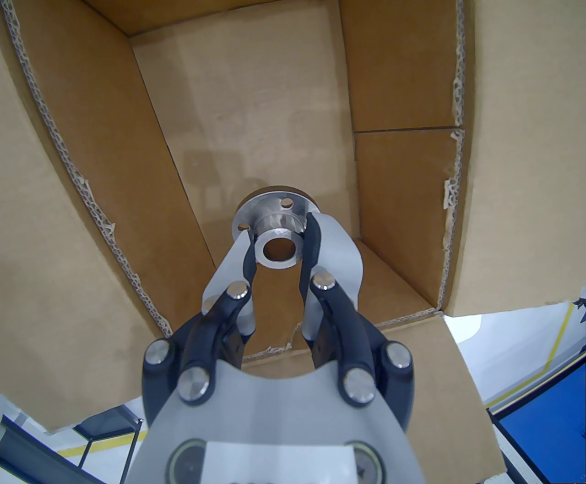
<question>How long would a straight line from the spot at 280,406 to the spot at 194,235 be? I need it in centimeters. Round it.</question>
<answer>24</answer>
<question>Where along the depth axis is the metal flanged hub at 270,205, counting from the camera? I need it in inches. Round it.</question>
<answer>5</answer>
